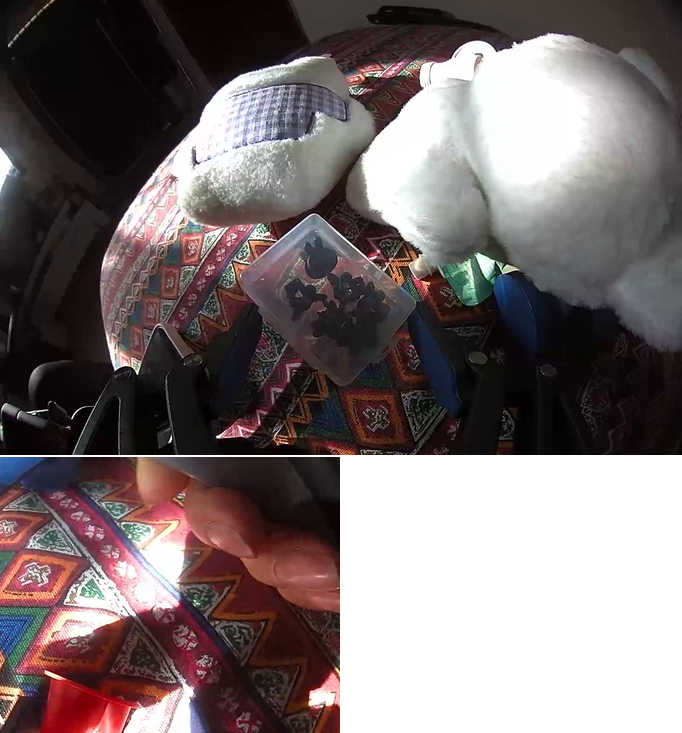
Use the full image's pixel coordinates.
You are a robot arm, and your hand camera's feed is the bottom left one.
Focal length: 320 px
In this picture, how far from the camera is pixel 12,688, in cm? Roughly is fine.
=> 13
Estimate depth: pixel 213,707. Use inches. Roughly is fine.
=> 6
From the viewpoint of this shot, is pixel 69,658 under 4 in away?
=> no
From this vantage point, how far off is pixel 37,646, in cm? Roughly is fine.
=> 15
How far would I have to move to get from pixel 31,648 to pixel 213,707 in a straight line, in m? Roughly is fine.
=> 0.10
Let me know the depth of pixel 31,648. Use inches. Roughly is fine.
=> 6
